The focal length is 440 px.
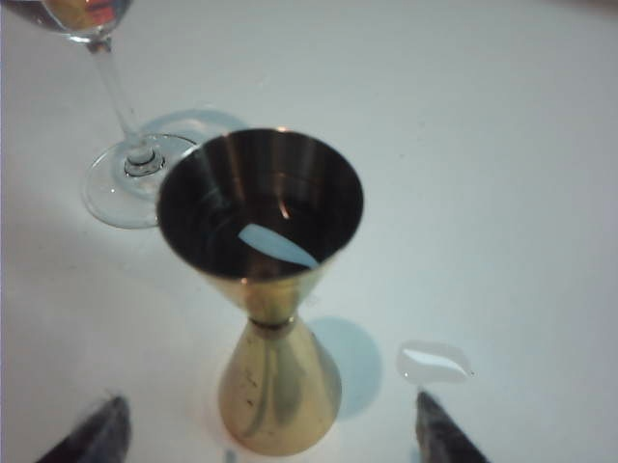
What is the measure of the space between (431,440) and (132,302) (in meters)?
0.166

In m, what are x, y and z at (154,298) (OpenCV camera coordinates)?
(-0.077, 0.033, 0.213)

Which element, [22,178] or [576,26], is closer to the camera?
[22,178]

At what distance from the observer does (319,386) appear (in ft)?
0.562

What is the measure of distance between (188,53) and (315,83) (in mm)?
104

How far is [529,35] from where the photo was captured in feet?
1.206

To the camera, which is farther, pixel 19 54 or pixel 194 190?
pixel 19 54

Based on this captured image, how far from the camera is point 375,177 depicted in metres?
0.266

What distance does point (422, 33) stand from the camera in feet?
1.202

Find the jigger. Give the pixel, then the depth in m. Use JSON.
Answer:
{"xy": [266, 289], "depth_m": 0.083}

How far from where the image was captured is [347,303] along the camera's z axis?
21.4 cm

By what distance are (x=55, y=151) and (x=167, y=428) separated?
18.9 centimetres

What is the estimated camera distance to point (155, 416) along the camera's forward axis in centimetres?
18.1

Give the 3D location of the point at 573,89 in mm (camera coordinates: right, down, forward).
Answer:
(190, -104, 324)

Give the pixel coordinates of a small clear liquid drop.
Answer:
(433, 361)

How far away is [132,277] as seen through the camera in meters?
0.220

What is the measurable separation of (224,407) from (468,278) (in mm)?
132

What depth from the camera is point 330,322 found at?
20.8 centimetres

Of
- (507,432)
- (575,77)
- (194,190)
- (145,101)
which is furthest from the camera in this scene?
(575,77)
